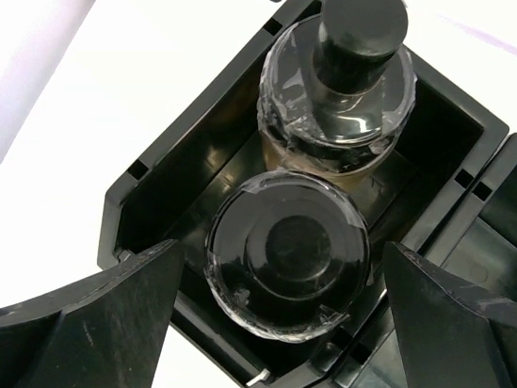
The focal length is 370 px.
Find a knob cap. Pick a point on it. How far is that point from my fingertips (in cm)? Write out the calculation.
Where the fingertips would meet: at (280, 250), depth ~ 14.9 cm
Knob cap: at (363, 36), depth ~ 10.0 cm
Forward = object depth - fingertip depth = 10.0 - 14.9 = -4.9 cm
Right of the fingertips ~ 2.4 cm
Down from the fingertips ~ -6.4 cm
Straight-line distance = sqrt(forward**2 + right**2 + down**2) = sqrt((-4.9)**2 + 2.4**2 + (-6.4)**2) = 8.4 cm
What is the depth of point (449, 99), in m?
0.171
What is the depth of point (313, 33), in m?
0.130
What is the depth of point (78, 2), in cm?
26.1
